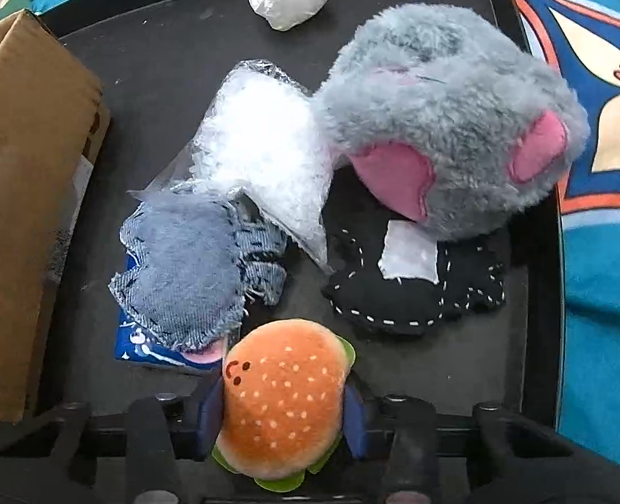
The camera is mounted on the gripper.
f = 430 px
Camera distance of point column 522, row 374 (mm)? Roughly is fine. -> 146
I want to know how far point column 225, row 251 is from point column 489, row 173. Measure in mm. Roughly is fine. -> 92
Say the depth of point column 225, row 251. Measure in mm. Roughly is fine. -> 150
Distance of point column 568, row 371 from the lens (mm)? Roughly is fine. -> 146
